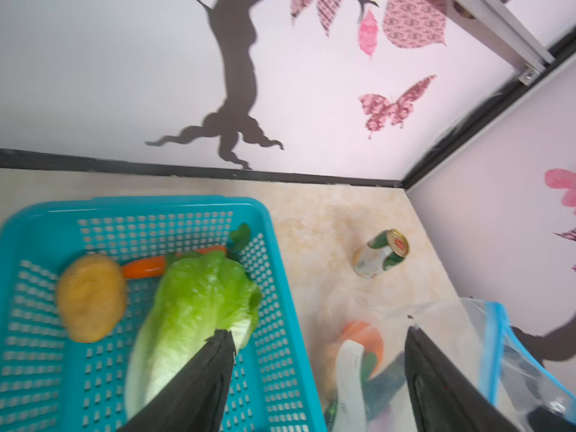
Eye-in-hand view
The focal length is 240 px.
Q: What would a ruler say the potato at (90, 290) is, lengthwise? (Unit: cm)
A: Around 8.5 centimetres
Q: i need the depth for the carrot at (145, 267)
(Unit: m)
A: Around 0.324 metres
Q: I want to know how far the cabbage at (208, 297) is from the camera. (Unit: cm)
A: Around 27.4 centimetres
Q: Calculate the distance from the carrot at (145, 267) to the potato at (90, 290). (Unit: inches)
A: Around 2.7 inches
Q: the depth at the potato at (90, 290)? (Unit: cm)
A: Around 25.8 centimetres
